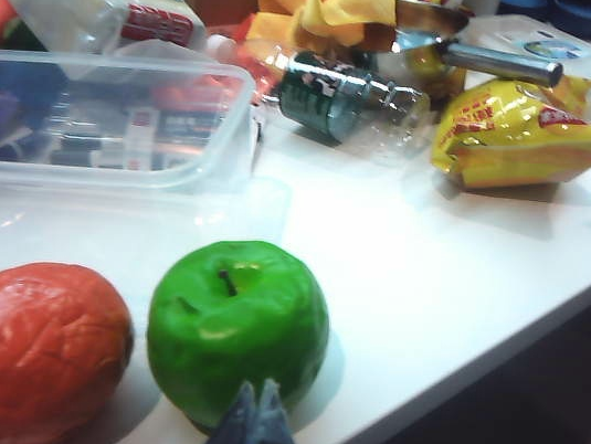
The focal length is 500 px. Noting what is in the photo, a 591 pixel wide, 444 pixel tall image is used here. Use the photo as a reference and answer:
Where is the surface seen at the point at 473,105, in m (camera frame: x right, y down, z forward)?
(0.136, -0.089, 0.380)

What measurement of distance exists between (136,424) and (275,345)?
0.089 metres

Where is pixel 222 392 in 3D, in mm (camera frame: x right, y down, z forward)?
(-28, 65, 193)

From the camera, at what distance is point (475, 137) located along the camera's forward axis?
35.3 centimetres

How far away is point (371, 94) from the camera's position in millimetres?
410

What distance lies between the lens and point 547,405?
93.1 centimetres

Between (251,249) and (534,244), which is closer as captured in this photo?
(251,249)

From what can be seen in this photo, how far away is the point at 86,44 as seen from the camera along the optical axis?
1.189ft

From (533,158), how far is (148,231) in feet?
0.886

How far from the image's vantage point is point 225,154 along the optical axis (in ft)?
0.833

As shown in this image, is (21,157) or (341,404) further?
(21,157)

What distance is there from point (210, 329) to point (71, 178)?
0.093 metres

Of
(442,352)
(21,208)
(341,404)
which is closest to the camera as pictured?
(341,404)

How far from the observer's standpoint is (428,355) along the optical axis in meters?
0.264

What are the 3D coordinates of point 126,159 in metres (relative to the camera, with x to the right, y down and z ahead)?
(-0.134, -0.050, 0.403)

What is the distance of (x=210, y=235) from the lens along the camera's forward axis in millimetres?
344

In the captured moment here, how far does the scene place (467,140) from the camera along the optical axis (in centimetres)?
35.5

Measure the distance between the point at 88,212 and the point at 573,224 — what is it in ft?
1.135

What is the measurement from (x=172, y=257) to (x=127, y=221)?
0.055 metres

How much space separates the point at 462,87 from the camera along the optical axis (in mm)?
503

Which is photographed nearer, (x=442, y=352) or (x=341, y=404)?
(x=341, y=404)

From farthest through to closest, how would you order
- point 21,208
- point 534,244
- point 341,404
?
1. point 21,208
2. point 534,244
3. point 341,404

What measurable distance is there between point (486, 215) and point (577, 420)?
750 millimetres
